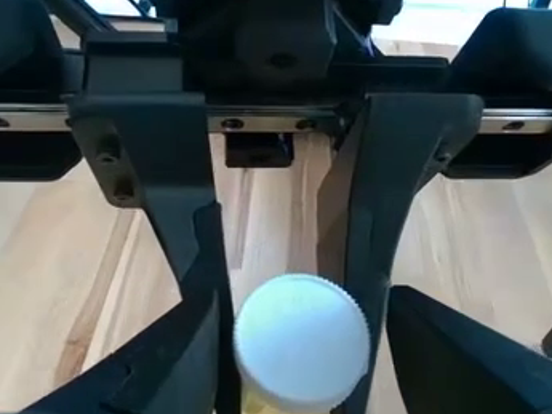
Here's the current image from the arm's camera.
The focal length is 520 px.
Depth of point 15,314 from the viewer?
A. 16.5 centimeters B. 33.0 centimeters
B
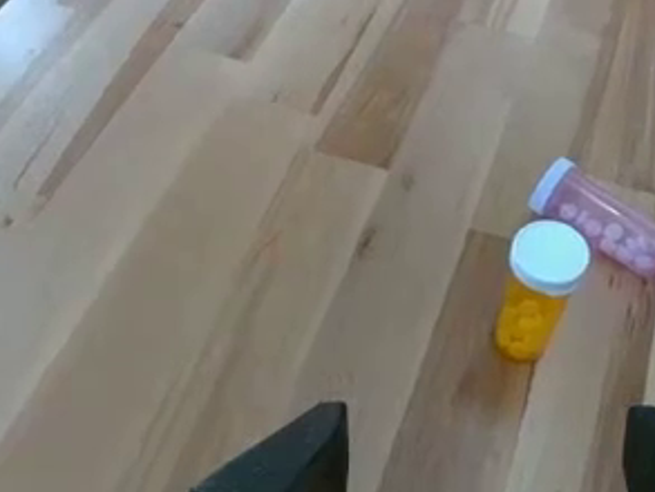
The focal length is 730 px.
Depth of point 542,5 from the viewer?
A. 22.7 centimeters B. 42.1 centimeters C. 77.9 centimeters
B
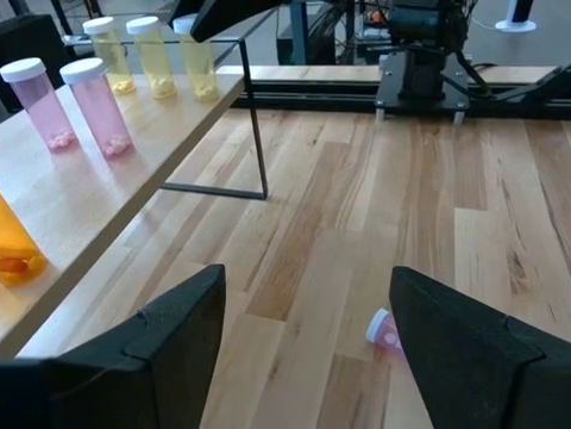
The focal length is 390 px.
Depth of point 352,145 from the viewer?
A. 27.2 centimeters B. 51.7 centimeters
B
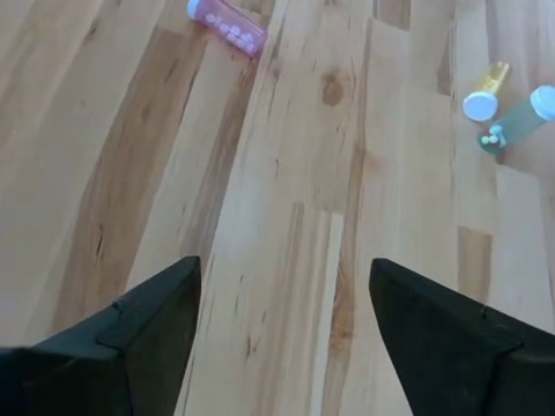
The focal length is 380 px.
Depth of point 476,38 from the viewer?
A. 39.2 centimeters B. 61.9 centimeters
A
